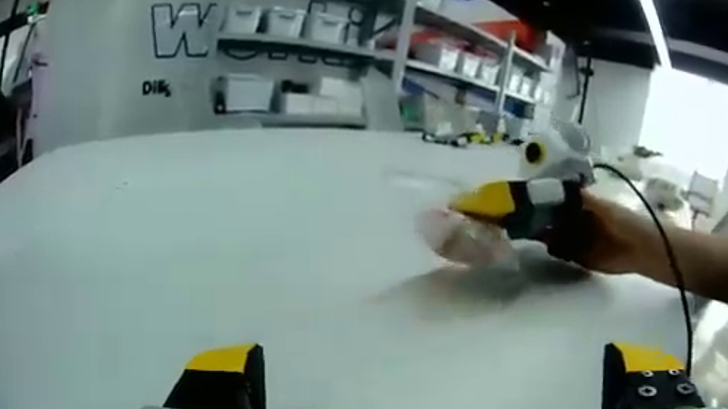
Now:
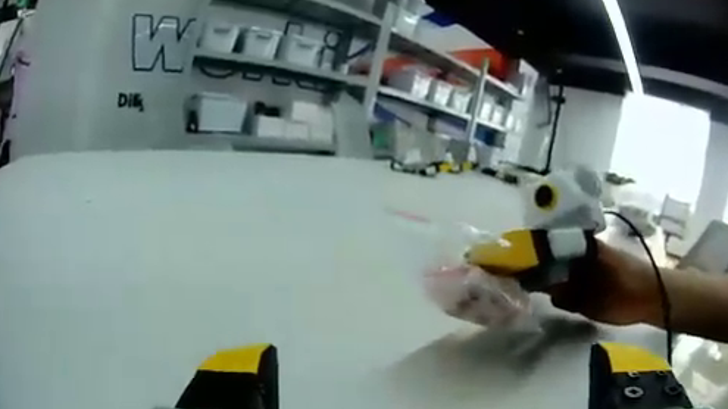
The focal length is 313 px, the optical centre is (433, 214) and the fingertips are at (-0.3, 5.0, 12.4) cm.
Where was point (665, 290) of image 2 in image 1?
[671, 249]
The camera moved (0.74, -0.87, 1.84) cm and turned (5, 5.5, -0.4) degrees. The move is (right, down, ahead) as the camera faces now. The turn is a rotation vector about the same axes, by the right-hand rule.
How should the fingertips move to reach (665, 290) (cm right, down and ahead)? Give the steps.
In image 1: (671, 249)
Lens distortion: too large to triangulate
Estimated depth ≈ 24.0 cm
Right of the camera ≈ 23.0 cm
Down from the camera ≈ 7.6 cm
Offset = (right, down, depth) - fingertips = (23.0, 7.6, 24.0) - (-0.3, 5.0, 12.4) = (23.3, 2.6, 11.6) cm
Between the fingers? no
